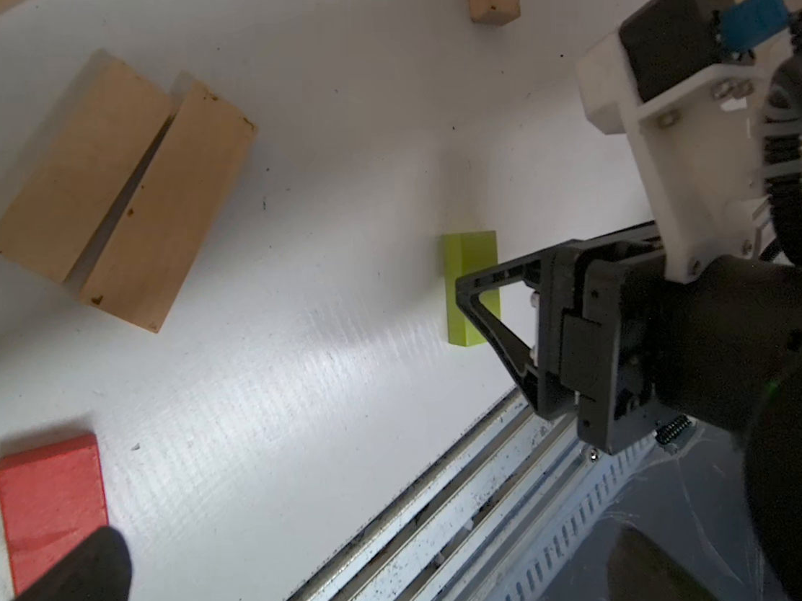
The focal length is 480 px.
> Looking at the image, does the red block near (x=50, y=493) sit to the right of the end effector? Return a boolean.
false
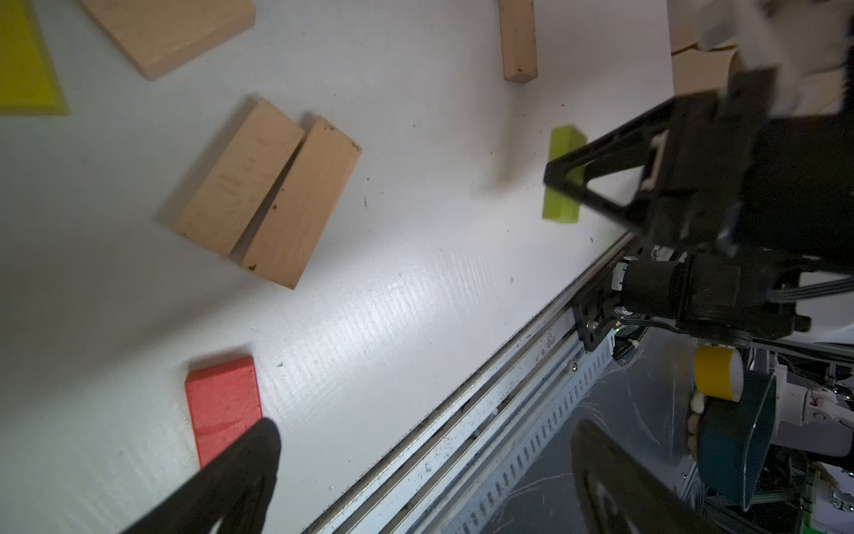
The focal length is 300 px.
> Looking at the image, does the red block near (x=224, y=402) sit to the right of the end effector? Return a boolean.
false
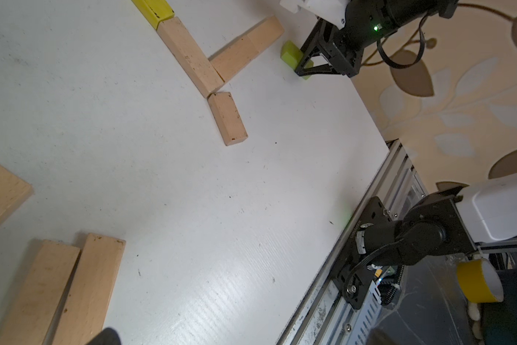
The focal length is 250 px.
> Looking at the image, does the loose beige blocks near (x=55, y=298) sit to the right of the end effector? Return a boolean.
false
